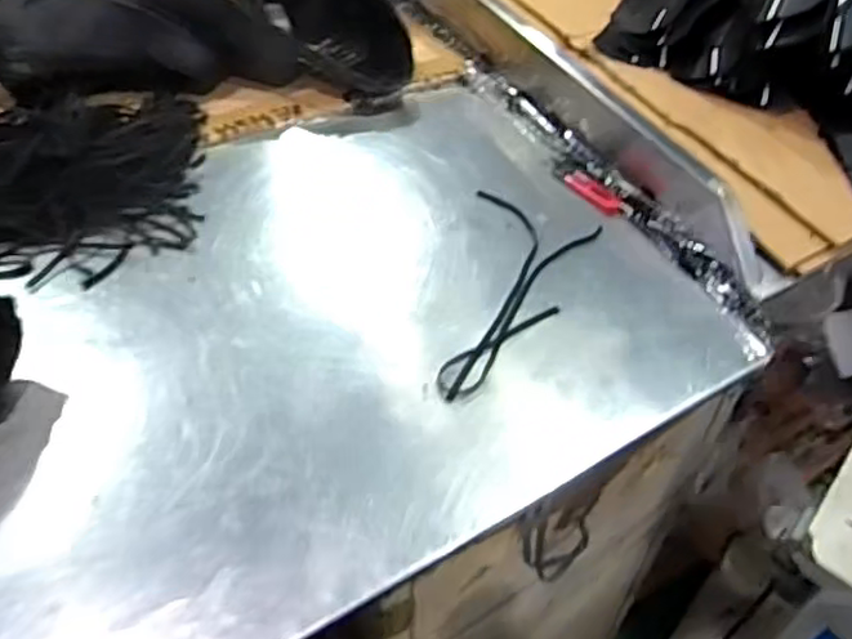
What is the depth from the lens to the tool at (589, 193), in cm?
80.5
